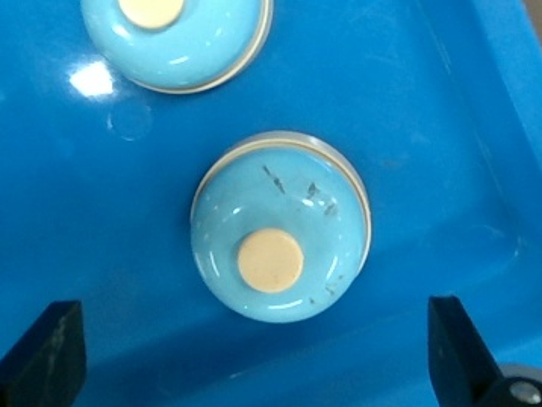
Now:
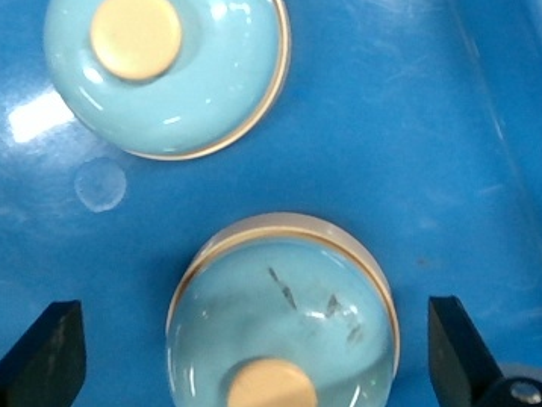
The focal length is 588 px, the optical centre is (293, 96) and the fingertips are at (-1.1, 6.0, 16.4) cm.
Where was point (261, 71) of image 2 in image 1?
[248, 19]
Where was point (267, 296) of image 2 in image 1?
[263, 186]
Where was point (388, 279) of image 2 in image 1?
[362, 178]
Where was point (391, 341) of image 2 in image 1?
[360, 218]
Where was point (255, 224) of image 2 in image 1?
[253, 139]
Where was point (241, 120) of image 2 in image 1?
[236, 57]
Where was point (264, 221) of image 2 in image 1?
[260, 137]
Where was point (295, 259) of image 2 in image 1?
[283, 159]
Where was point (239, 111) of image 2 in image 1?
[234, 50]
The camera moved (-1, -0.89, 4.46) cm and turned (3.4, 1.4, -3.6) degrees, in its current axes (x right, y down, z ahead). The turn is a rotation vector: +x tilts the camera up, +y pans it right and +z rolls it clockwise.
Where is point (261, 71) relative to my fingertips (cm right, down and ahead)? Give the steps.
Match in image 1: (248, 19)
Lens distortion: small
Corrected for the turn = (248, 19) rotated by (-3.4, -1.4, 3.6) degrees = (238, 51)
Parallax in x = 238 - 261 = -23 px
Pixels from centre = 238 - 293 = -55 px
Depth = (focal length · move right - pixels from centre · move ahead) / parallax = (588 · (-1) - (-55) · 4.46) / (-23) = (-588 - (-245.3)) / (-23) = -342.7 / (-23) = 14.9 cm
Right of the camera = (x - centre x) · depth / focal length = (261 - 293) · 14.9 / 588 = -0.8 cm
Down from the camera = (y - centre y) · depth / focal length = (71 - 96) · 14.9 / 588 = -0.6 cm
Offset = (right, down, depth) - fingertips = (-0.8, -0.6, 14.9) - (-1.1, 6.0, 16.4) = (0.3, -6.6, -1.5) cm
Would the fingertips close on that exact spot? no
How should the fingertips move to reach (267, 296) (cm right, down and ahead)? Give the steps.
Match in image 1: (263, 186)
Lens distortion: small
Corrected for the turn = (263, 186) rotated by (-3.4, -1.4, 3.6) degrees = (241, 220)
Parallax in y = 220 - 296 = -76 px
Pixels from centre = 220 - 96 = 124 px
Depth = (focal length · move down - pixels from centre · move ahead) / parallax = (588 · (-0.89) - 124 · 4.46) / (-76) = (-523.32 - 553.04) / (-76) = -1076.36 / (-76) = 14.2 cm
Right of the camera = (x - centre x) · depth / focal length = (267 - 293) · 14.2 / 588 = -0.6 cm
Down from the camera = (y - centre y) · depth / focal length = (296 - 96) · 14.2 / 588 = 4.8 cm
Offset = (right, down, depth) - fingertips = (-0.6, 4.8, 14.2) - (-1.1, 6.0, 16.4) = (0.5, -1.2, -2.2) cm
Would the fingertips close on that exact spot? maybe
